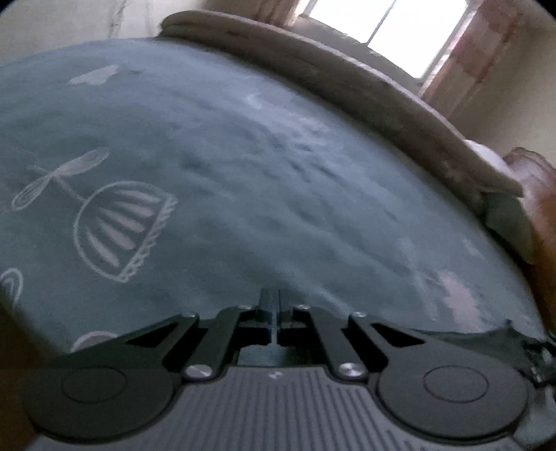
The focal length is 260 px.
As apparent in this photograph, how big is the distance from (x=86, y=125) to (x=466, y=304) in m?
0.647

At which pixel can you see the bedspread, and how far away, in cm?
(243, 155), 33.6 cm

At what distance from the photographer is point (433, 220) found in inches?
21.10

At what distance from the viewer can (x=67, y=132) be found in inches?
8.60

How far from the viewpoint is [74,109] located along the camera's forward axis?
0.249 metres

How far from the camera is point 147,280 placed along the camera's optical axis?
0.168 meters

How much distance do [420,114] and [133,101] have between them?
996 millimetres

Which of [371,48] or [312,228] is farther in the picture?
[371,48]

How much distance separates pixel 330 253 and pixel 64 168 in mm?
299

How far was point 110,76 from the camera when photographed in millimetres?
350

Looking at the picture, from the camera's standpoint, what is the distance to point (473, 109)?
1.841 m

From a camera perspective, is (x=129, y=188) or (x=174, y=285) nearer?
(x=174, y=285)

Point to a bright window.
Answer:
(381, 27)

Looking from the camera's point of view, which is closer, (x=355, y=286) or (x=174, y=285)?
(x=174, y=285)

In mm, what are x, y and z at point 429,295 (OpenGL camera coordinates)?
(219, -93, -313)

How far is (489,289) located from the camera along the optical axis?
45.9 centimetres

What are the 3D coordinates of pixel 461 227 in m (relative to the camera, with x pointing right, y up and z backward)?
(0.571, 0.008, -0.645)

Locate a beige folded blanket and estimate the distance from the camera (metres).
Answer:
(348, 91), 0.877 metres

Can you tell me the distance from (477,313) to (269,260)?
41.9 cm

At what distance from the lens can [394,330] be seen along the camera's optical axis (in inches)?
3.10
